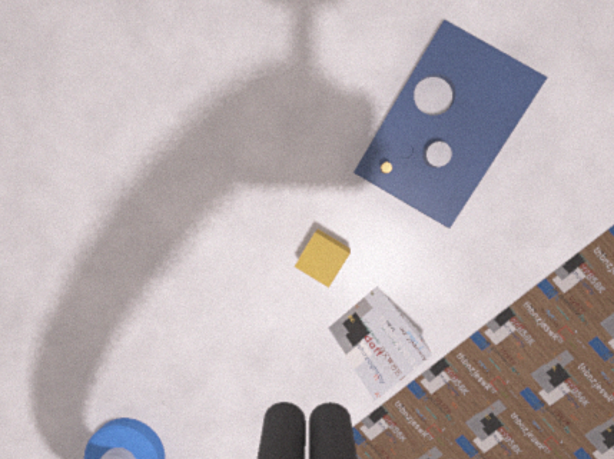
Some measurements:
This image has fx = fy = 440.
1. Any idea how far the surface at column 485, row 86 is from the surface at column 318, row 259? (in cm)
22.6 centimeters.
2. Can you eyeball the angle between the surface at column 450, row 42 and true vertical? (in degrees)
90 degrees.
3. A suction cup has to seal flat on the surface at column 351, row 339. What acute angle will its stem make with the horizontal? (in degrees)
51 degrees.
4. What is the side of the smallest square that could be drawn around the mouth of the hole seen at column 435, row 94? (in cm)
3.9 centimeters.
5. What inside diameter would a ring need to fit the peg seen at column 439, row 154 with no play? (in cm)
2.2 centimeters.
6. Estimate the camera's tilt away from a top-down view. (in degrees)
7 degrees.
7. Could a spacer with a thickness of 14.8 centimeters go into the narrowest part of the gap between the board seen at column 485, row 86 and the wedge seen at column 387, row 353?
No.
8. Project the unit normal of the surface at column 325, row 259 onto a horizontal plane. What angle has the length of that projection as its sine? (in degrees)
0 degrees.
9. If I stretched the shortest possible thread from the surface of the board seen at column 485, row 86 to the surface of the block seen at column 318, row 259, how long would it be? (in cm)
6.8 centimeters.
